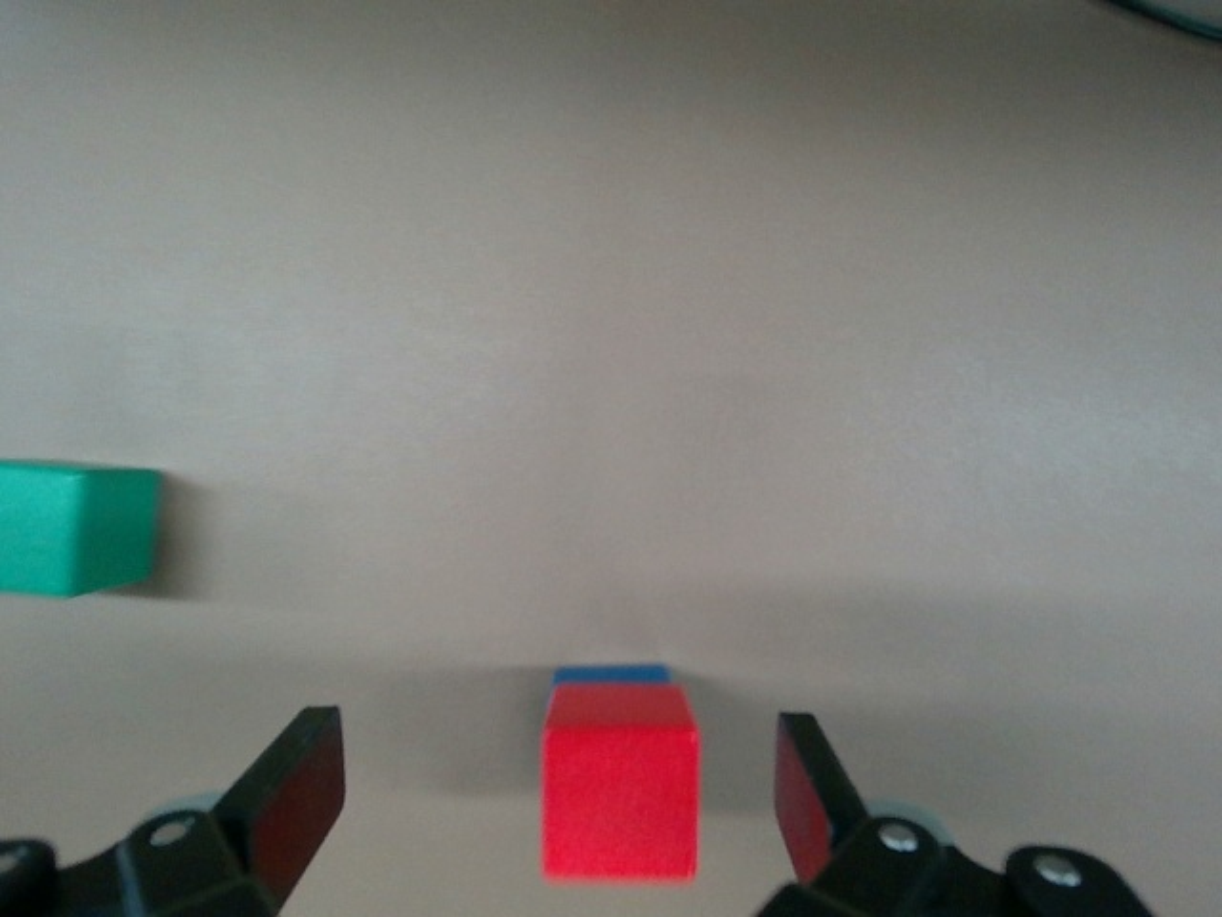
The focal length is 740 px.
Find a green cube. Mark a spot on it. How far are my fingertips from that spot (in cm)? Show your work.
Where the fingertips would meet: pixel (567, 730), depth ≈ 16.4 cm
Green cube: pixel (75, 532), depth ≈ 27.7 cm
Ahead = object depth - fingertip depth = 27.7 - 16.4 = 11.3 cm
Right of the fingertips ≈ -19.4 cm
Down from the fingertips ≈ -3.3 cm
Distance = √(ahead² + right² + down²) = √(11.3² + (-19.4)² + (-3.3)²) = 22.7 cm
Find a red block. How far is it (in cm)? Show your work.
Pixel: (621, 784)
Edges: (541, 773), (699, 773)
Size in the image = 699 - 541 = 158 px
Actual size ≈ 5.3 cm
Depth = focal length × actual size / size in the image = 740 × 5.3 / 158 = 24.8 cm
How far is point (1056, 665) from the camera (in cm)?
33.2
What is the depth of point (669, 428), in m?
0.330
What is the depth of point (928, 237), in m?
0.334
